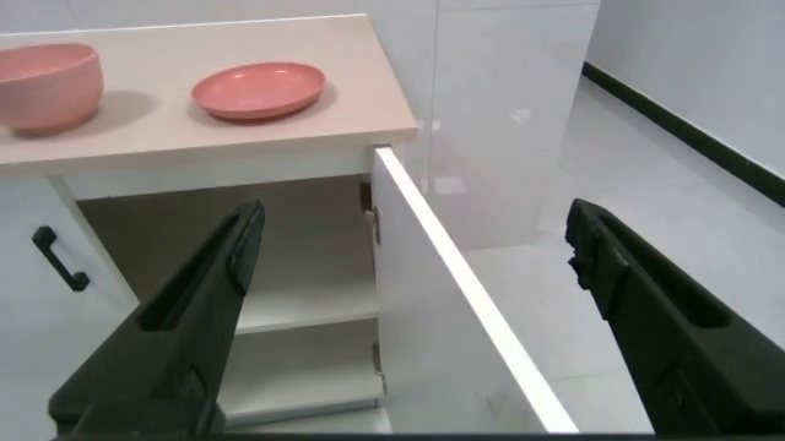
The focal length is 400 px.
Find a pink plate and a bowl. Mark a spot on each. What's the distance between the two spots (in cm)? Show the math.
Pink plate: at (260, 91), depth ≈ 54.6 cm
Bowl: at (50, 72), depth ≈ 41.7 cm
Offset in the image plane ≈ 18.0 cm
Depth offset = 54.6 − 41.7 = 12.9 cm
Distance = √(offset in the image plane² + depth offset²) = √(18.0² + 12.9²) = 22.1 cm
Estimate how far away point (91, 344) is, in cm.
62.7
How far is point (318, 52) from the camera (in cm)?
68.4
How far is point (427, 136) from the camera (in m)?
1.136
